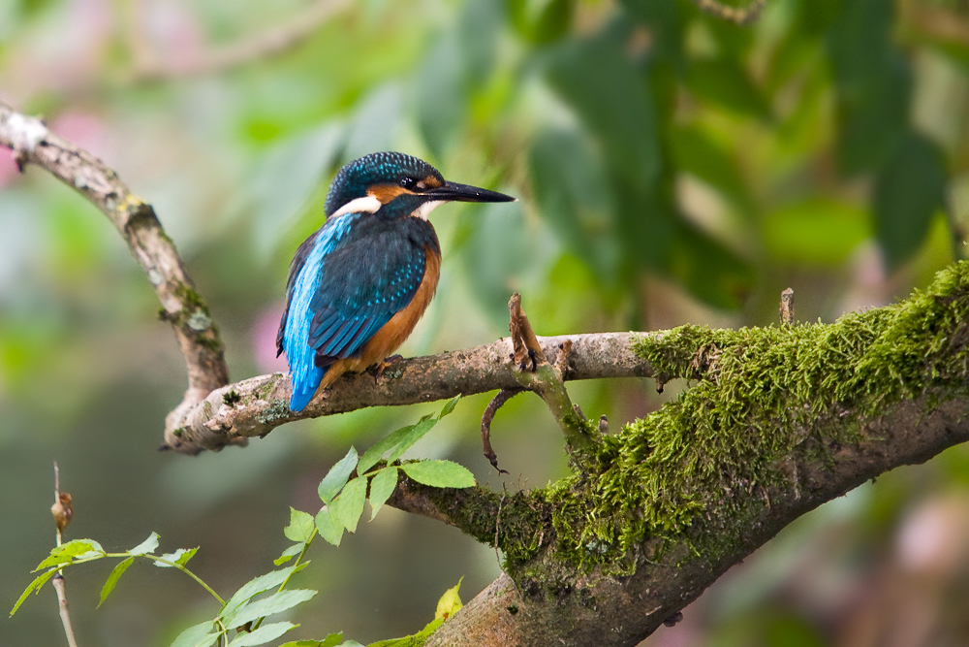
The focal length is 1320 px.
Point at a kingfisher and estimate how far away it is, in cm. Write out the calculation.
Location: (365, 269)
Opposite edges: (290, 406), (425, 162)
Size in pixels = √((425 - 290)² + (406 - 162)²) = 279 px
Real size ≈ 13.0 cm
Depth = focal length × real size / size in pixels = 1320 × 13.0 / 279 = 61.5 cm
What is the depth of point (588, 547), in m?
0.49
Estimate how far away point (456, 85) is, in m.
0.67
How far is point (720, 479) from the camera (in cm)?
47.0
